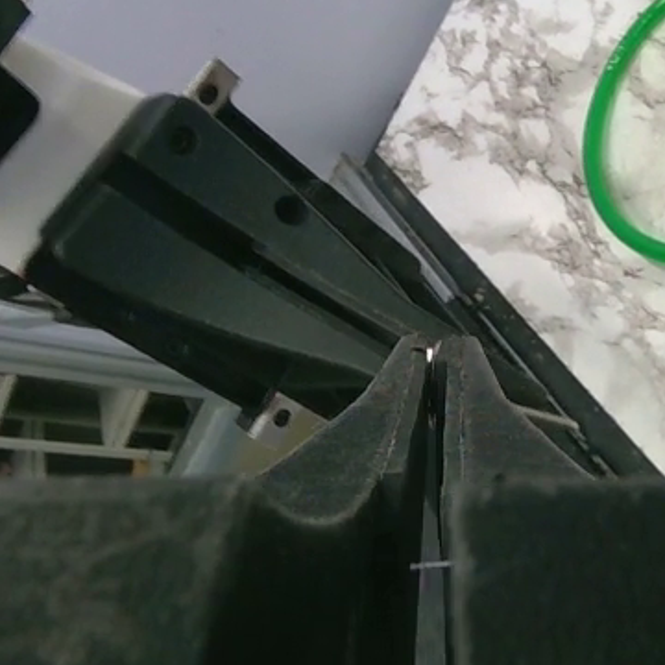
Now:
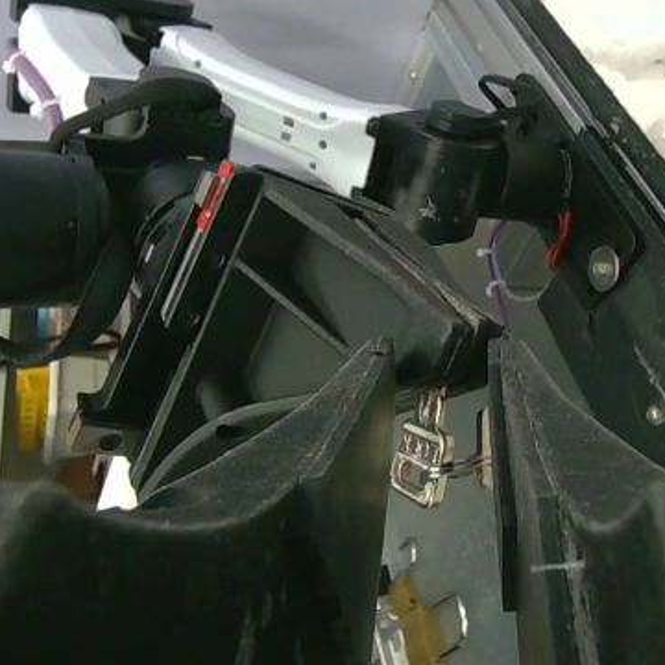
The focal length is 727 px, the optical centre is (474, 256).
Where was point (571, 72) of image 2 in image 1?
[441, 252]
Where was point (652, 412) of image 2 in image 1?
hidden
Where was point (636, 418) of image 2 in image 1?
hidden
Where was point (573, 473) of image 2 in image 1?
on the gripper
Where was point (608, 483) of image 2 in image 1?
on the gripper
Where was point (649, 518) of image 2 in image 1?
on the gripper
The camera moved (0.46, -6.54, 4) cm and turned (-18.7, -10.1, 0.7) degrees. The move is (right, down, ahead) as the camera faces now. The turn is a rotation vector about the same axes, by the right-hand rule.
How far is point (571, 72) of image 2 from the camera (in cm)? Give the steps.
Match in image 1: (441, 252)
Lens distortion: small
Corrected for the turn = (441, 252) rotated by (18.7, 10.1, -0.7) degrees = (571, 3)
Disparity in y = 3 - 72 = -69 px
Pixels from centre = 3 - 256 = -253 px
Depth = (focal length × move down - pixels from centre × move ahead) / disparity = (727 × (-6.54) - (-253) × 4) / (-69) = (-4754.58 - (-1012)) / (-69) = -3742.58 / (-69) = 54.2 cm
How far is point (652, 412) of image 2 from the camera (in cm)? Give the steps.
Match in image 1: hidden, so can't triangulate
Depth by eye ≈ 44.7 cm
